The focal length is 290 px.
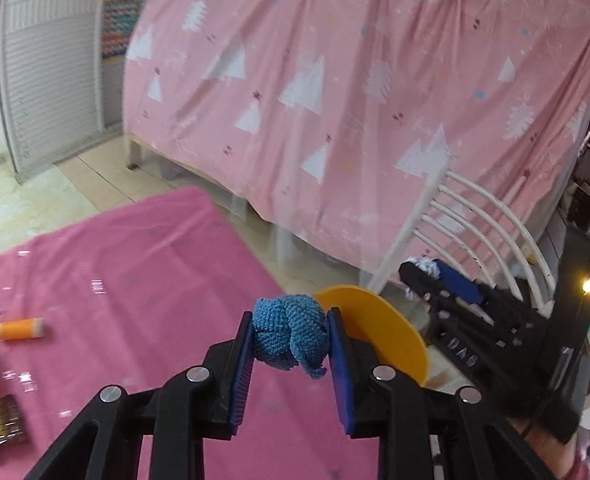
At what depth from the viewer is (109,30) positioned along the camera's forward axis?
1305 millimetres

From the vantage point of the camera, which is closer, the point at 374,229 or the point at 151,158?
the point at 374,229

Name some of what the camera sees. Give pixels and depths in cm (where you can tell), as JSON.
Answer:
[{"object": "foil packet", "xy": [3, 421]}, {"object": "pink cloth", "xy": [138, 286], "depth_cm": 24.0}, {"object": "orange spool", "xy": [20, 329]}, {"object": "blue knitted ball", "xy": [289, 338], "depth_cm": 10.4}, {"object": "orange bin", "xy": [387, 338], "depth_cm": 45.4}]

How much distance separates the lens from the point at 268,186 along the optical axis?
1127 mm

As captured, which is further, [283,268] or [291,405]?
[283,268]

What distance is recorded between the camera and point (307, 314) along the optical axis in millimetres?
106

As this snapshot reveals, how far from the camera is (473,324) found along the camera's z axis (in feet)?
0.49

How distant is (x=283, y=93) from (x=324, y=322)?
3.521 ft

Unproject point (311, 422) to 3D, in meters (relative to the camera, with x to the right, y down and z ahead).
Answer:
(0.013, 0.138, 0.189)

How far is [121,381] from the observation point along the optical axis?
17.4 cm

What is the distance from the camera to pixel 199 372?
0.07m

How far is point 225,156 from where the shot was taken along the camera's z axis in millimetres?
1186

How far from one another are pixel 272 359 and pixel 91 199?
1697 mm

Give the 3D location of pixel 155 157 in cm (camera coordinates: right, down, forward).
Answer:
(-89.9, -54.3, 167.3)

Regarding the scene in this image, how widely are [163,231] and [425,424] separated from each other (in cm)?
30.2

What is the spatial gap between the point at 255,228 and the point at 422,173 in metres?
0.80

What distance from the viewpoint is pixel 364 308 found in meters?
0.46

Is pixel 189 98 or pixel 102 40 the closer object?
pixel 189 98
